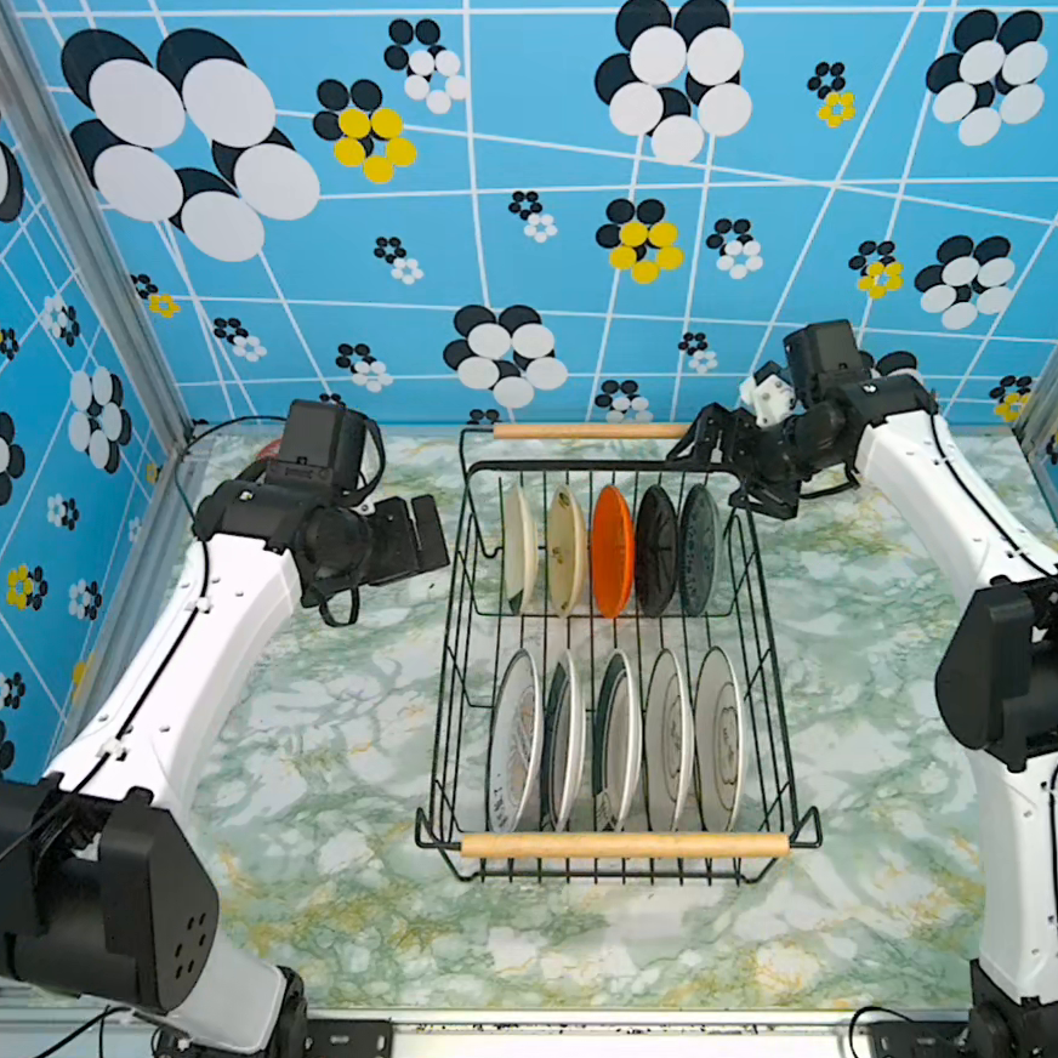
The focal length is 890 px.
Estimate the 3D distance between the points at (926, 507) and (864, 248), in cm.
51.1
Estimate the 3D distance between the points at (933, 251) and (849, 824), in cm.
66.0
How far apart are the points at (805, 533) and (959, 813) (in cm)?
36.9
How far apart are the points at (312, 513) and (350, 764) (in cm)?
43.0
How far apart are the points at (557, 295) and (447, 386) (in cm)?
20.9
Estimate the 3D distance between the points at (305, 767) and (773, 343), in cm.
76.8
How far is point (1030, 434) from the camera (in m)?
1.24
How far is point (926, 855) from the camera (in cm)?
86.4
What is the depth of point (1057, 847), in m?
0.62
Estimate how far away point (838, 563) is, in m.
1.09
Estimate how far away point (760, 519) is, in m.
1.13
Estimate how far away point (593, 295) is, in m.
1.10
